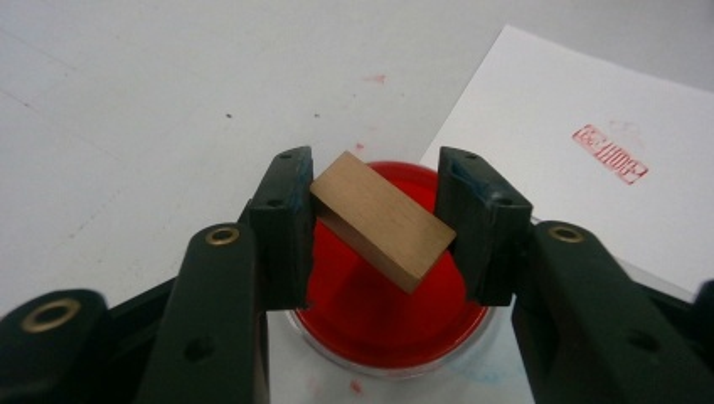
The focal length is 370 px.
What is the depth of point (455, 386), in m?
0.12
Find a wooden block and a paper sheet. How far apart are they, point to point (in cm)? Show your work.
Wooden block: at (379, 223), depth ≈ 8.7 cm
Paper sheet: at (591, 130), depth ≈ 16.9 cm
Difference in the image plane ≈ 11.1 cm
Depth difference = 16.9 - 8.7 = 8.2 cm
Total distance = √(difference in the image plane² + depth difference²) = √(11.1² + 8.2²) = 13.8 cm
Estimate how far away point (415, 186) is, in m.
0.14
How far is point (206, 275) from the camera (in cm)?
6.3
